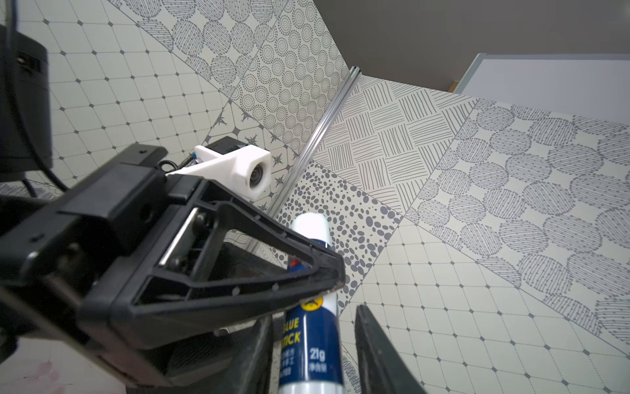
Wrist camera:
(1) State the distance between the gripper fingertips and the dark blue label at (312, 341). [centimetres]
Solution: 1.3 cm
